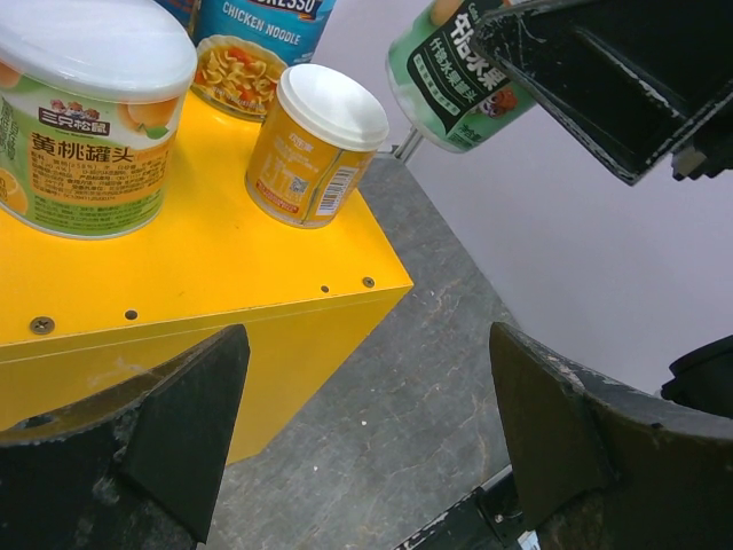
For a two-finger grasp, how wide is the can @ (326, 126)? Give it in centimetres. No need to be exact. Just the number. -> 6
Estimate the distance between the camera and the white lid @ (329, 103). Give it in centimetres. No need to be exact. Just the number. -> 24
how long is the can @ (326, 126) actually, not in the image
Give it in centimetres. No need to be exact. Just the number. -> 9
